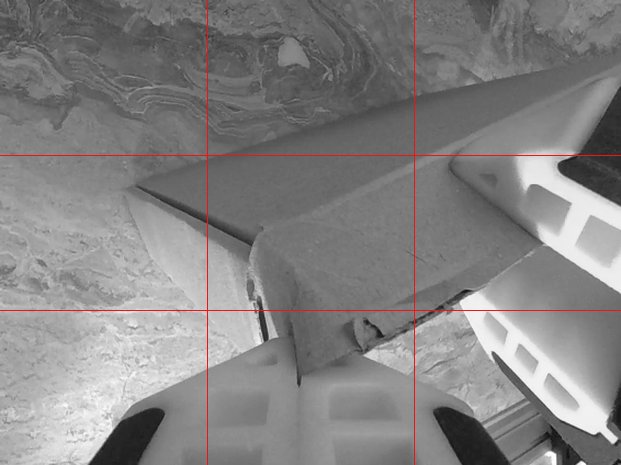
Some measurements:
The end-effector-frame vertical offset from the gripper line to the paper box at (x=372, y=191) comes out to 2.7 cm up.
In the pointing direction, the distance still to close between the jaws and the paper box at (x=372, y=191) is 3.1 cm.
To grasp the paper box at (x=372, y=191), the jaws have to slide right.
